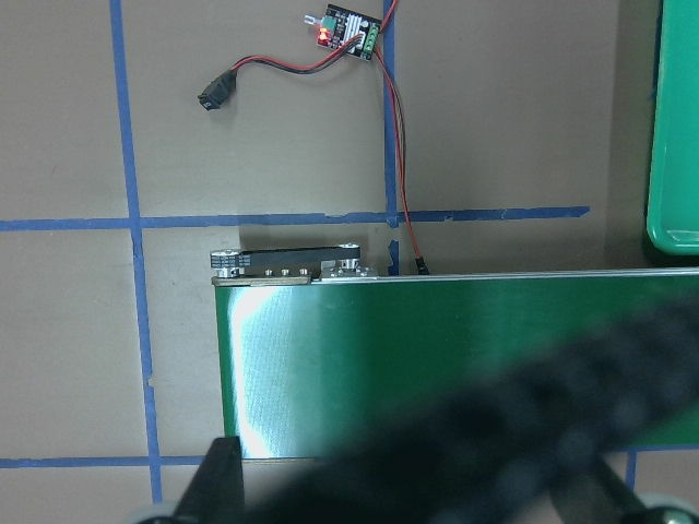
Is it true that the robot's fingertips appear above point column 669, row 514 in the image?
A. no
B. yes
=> B.
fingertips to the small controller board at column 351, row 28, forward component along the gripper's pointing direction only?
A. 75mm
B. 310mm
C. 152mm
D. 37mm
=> B.
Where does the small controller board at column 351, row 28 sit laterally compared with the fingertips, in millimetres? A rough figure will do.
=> left by 16mm
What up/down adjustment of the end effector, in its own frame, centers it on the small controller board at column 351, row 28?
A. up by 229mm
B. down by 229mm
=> A.
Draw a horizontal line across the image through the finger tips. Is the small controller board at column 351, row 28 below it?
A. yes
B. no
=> B.
